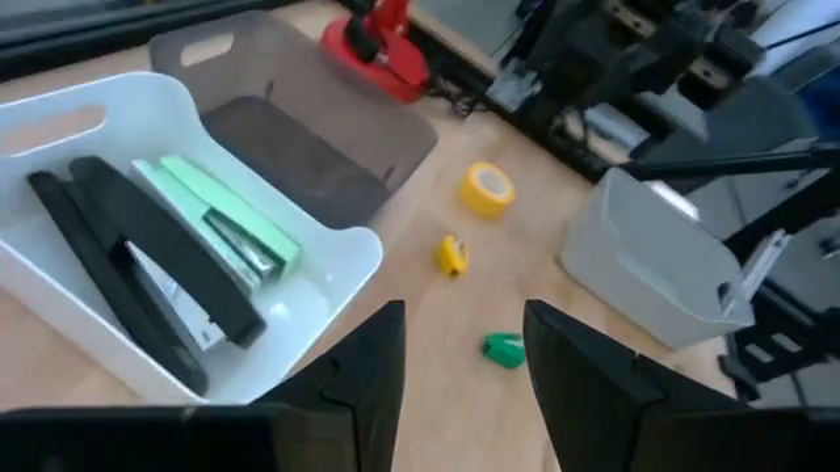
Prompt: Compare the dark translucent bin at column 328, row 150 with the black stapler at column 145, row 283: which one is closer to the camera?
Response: black stapler

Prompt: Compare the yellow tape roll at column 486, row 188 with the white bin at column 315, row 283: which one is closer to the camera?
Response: white bin

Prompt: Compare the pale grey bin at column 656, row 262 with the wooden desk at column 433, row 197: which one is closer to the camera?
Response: wooden desk

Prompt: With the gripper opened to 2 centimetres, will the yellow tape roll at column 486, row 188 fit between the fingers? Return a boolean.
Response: False

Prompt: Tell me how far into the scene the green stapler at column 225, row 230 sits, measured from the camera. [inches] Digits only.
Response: 11.0

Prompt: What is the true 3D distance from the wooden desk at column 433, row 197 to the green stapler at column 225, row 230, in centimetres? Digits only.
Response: 22.5

